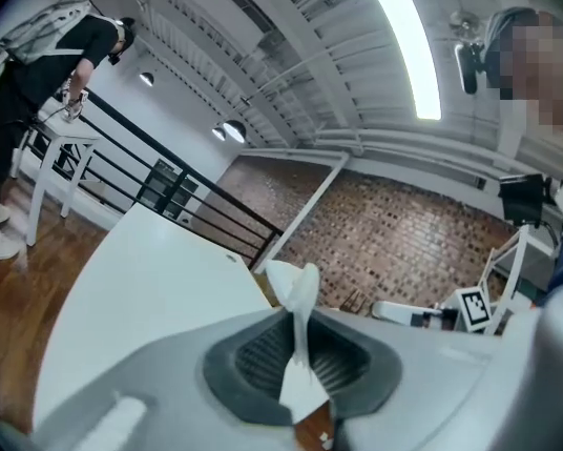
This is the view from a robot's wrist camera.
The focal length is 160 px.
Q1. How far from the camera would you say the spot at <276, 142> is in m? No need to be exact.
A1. Around 4.2m

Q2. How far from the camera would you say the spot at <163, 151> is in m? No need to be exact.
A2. Around 1.2m

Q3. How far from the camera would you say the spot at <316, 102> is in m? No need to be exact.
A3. Around 2.0m

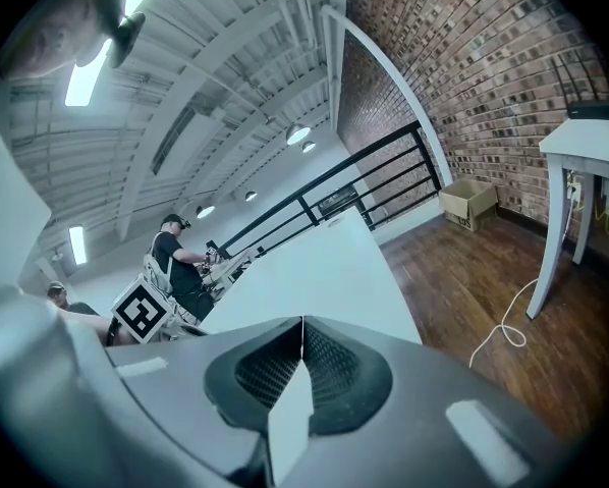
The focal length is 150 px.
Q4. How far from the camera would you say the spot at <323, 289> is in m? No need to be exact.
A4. Around 0.3m

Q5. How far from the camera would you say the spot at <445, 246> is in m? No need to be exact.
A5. Around 0.9m

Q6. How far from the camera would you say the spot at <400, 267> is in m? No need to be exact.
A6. Around 1.1m

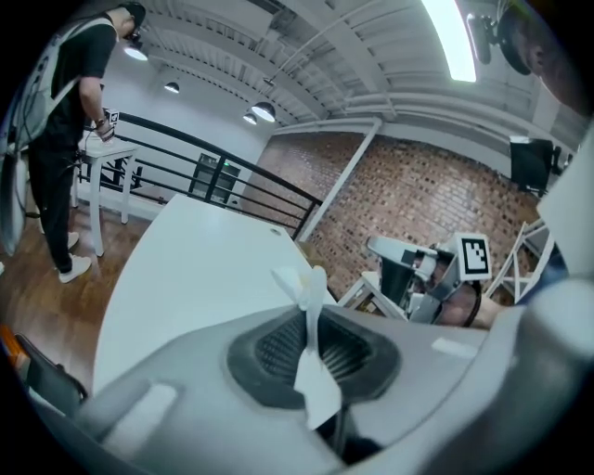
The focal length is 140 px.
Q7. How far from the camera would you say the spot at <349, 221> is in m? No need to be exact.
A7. Around 1.8m

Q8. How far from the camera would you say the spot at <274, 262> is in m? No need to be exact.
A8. Around 0.5m

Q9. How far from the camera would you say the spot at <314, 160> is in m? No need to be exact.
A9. Around 2.6m

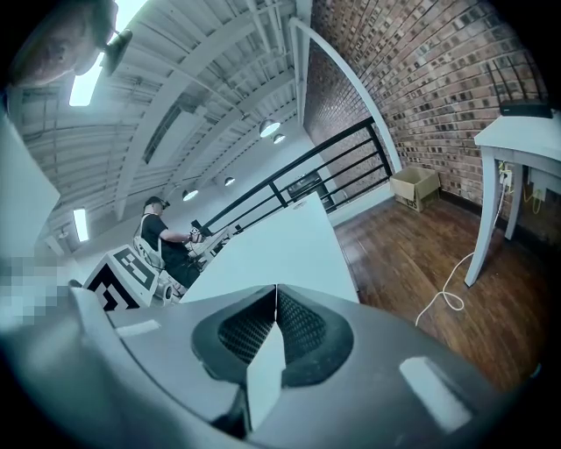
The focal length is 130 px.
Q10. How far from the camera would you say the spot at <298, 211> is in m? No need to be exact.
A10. Around 0.5m

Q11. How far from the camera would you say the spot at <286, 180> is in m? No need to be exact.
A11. Around 5.4m

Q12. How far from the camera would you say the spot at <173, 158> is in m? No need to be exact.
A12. Around 2.3m

